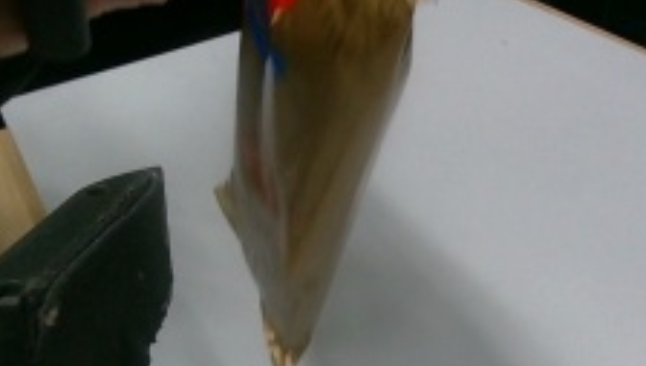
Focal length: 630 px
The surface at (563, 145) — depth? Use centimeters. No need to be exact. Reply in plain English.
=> From where the picture was taken, the surface at (563, 145) is about 45 cm away.
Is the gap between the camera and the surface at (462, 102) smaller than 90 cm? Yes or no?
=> yes
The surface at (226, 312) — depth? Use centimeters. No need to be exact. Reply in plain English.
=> Looking through the camera, the surface at (226, 312) is about 36 cm away.
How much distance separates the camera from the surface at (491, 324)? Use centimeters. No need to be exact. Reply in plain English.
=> Looking through the camera, the surface at (491, 324) is about 33 cm away.
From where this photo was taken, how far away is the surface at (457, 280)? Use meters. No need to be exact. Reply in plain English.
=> From the viewpoint of this photo, the surface at (457, 280) is 0.36 m away.
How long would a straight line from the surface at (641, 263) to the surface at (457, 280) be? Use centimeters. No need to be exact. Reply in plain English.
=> Going straight from the surface at (641, 263) to the surface at (457, 280) covers 11 cm.
